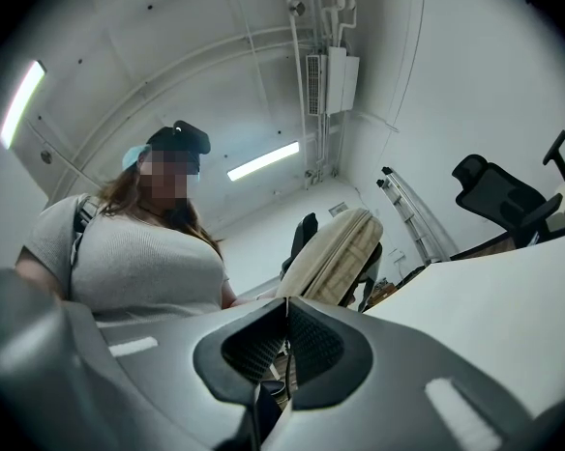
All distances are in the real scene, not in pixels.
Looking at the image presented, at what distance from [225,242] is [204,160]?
5.811 feet

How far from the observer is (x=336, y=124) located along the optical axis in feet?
7.76

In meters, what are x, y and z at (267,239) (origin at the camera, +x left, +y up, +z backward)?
(0.316, -0.283, -3.032)

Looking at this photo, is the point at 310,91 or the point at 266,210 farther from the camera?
the point at 266,210

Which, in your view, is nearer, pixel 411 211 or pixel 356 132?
pixel 411 211

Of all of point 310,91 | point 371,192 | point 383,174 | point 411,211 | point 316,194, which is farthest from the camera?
point 316,194

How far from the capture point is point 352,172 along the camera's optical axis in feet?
9.53

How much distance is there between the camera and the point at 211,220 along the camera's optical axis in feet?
10.32

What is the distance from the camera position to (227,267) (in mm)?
2918

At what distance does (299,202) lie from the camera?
3.27 metres

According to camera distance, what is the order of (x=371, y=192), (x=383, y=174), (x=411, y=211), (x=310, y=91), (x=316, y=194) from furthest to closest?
(x=316, y=194) > (x=371, y=192) > (x=383, y=174) > (x=411, y=211) > (x=310, y=91)

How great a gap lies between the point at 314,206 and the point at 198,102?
2791 mm

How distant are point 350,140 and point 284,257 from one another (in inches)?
104.84

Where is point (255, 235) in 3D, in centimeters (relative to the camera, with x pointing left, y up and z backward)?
(57.4, -20.8, -311.1)

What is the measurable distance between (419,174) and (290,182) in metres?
2.47

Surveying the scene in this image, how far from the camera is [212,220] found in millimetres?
3139

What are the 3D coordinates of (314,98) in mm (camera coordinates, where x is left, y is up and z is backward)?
(-422, 1723, -1582)

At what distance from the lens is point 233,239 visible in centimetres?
315.4

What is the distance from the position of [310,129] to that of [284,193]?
1534mm

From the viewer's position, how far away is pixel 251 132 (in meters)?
2.14

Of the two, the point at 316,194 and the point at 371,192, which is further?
the point at 316,194

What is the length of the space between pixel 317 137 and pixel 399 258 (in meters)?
2.86

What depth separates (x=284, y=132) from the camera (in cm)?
234.8
